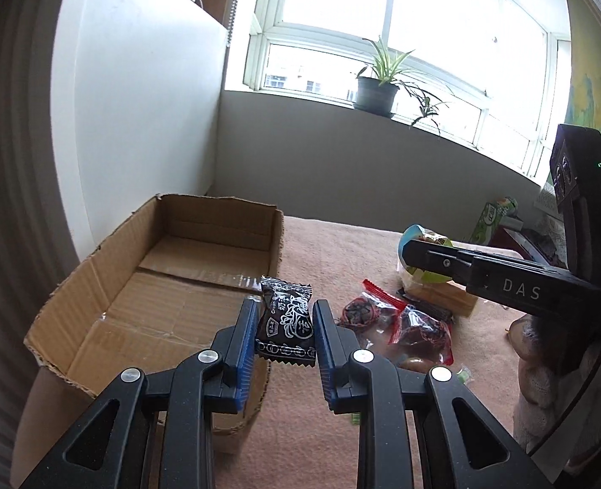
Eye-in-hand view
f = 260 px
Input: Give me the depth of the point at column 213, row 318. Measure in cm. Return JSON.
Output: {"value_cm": 22.9}
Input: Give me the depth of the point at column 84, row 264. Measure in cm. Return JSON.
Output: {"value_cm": 16.6}
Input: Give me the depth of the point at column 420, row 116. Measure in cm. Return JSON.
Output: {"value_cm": 61.6}
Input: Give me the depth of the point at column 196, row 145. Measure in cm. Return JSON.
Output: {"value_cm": 59.3}
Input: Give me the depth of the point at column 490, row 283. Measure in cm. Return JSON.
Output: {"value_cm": 9.5}
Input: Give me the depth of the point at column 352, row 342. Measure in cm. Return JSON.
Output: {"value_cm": 9.1}
